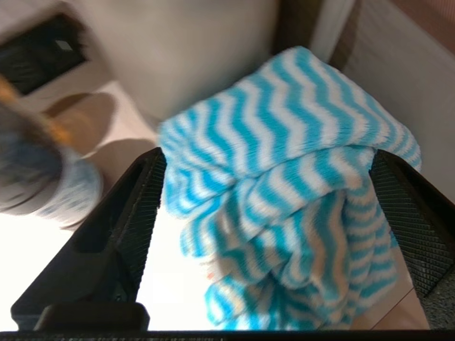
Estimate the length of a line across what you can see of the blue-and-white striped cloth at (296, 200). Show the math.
Actual size ≈ 16.1 cm
Endpoints: (197, 259), (410, 133)
Size in pixels = √((410 - 197)² + (259 - 133)²) = 247 px
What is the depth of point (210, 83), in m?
0.21
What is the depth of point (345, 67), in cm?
21.8
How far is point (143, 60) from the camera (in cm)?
19.3
